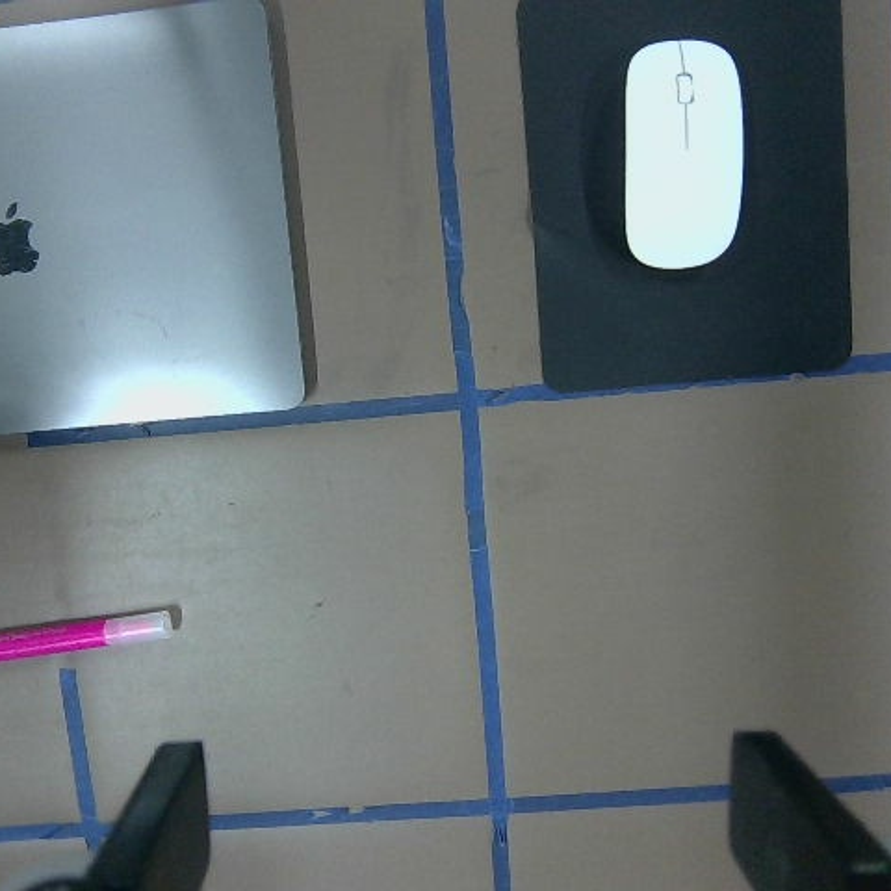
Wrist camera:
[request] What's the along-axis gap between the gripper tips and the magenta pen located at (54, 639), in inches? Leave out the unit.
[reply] 13
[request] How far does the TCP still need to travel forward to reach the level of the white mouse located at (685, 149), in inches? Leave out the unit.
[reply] 12
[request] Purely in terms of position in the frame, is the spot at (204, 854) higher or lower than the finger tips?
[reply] lower
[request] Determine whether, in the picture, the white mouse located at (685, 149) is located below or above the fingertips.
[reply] above
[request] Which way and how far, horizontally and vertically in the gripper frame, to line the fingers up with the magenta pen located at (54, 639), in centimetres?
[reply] 21 to the left / 9 down
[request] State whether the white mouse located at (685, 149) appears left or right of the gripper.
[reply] right
